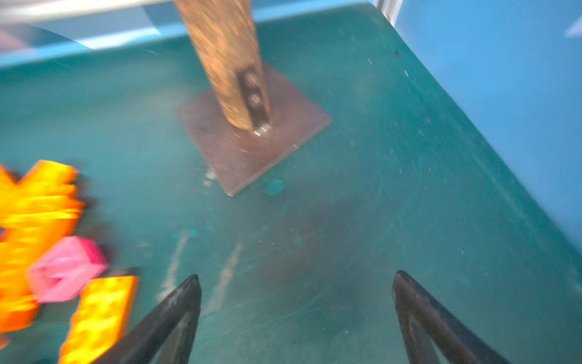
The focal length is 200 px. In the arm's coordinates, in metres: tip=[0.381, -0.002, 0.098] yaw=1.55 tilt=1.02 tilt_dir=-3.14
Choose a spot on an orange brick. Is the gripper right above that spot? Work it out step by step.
Orange brick: at (101, 314)
Where the gripper would land: (294, 291)
Offset right in the image ≈ -0.144 m
Offset up in the image ≈ -0.013 m
Image right, in the arm's axes = (cos(yaw), sin(yaw)) = (cos(1.55), sin(1.55)) = (0.021, 1.000)
Image up, in the arm's axes = (-sin(yaw), cos(yaw)) = (-1.000, 0.021)
Move = offset right · image right + offset up · image up = -0.144 · (0.021, 1.000) + (-0.013) · (-1.000, 0.021) = (0.010, -0.144) m
New position = tip + move = (0.381, -0.002) + (0.010, -0.144) = (0.391, -0.146) m
Length of the move = √(0.010² + (-0.144)²) = 0.144 m
Lined up (within 0.02 m)? 0.144 ≥ 0.02, so no
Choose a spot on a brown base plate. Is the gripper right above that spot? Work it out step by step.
Brown base plate: at (251, 148)
Where the gripper would land: (294, 291)
Offset right in the image ≈ -0.045 m
Offset up in the image ≈ 0.131 m
Image right, in the arm's axes = (cos(yaw), sin(yaw)) = (cos(1.55), sin(1.55)) = (0.021, 1.000)
Image up, in the arm's axes = (-sin(yaw), cos(yaw)) = (-1.000, 0.021)
Move = offset right · image right + offset up · image up = -0.045 · (0.021, 1.000) + 0.131 · (-1.000, 0.021) = (-0.132, -0.042) m
New position = tip + move = (0.381, -0.002) + (-0.132, -0.042) = (0.249, -0.044) m
Length of the move = √((-0.132)² + (-0.042)²) = 0.139 m
Lined up (within 0.02 m)? 0.139 ≥ 0.02, so no
